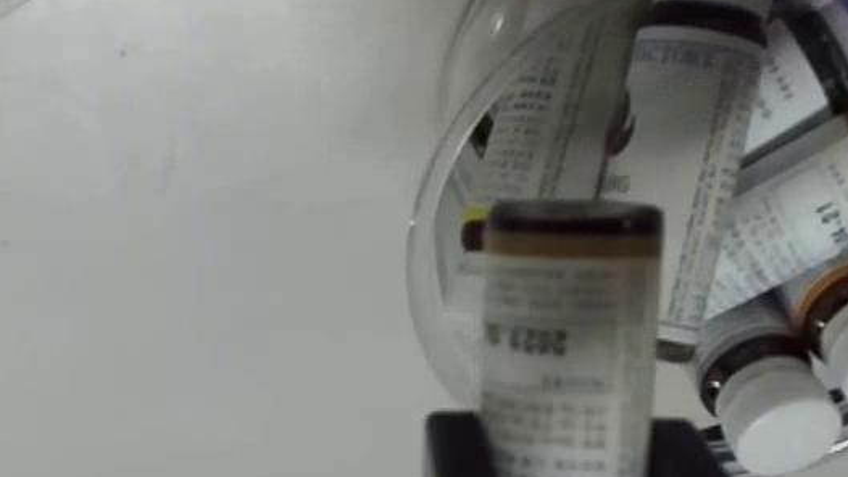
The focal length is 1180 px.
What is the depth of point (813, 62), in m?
0.210
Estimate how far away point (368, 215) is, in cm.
29.5
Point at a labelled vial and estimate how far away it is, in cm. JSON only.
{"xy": [566, 397], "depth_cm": 15.5}
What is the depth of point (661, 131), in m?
0.208
